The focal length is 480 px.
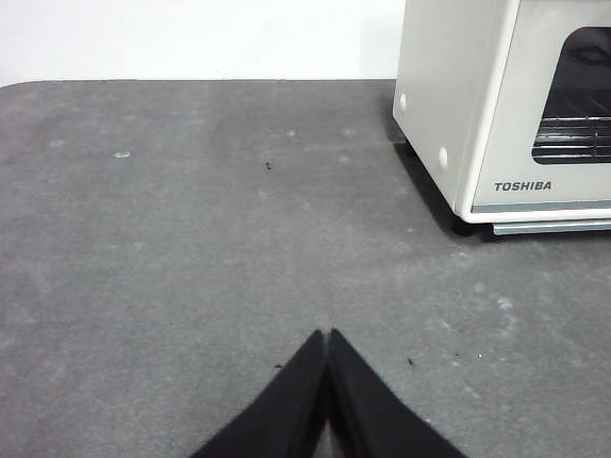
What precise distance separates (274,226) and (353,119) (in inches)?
9.76

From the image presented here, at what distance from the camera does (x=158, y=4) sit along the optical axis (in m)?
0.628

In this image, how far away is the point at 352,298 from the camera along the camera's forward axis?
31.3 centimetres

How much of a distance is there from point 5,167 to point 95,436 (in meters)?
0.326

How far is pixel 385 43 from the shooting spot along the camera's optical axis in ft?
2.229

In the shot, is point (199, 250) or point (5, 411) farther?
point (199, 250)

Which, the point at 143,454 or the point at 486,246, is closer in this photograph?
the point at 143,454

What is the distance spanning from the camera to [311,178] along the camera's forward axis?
0.452 metres

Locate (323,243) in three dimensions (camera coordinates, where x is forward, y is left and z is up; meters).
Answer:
(0.365, -0.013, -0.011)

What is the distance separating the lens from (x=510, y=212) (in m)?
0.341

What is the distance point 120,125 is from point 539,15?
0.440 metres

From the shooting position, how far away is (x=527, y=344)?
0.922ft

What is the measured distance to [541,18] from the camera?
10.39 inches

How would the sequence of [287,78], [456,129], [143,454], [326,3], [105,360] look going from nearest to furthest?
[143,454], [105,360], [456,129], [326,3], [287,78]

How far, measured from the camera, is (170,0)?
0.626 metres

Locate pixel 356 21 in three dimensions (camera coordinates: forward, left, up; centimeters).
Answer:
(66.0, -6.9, 28.4)

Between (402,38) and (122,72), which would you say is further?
(122,72)

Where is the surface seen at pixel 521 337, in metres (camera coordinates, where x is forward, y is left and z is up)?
(0.286, -0.129, -0.065)

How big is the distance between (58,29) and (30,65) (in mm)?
64

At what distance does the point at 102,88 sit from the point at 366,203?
1.403 feet

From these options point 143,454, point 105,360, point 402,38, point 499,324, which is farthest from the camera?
point 402,38

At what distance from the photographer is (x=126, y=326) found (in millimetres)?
293

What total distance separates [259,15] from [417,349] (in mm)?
524
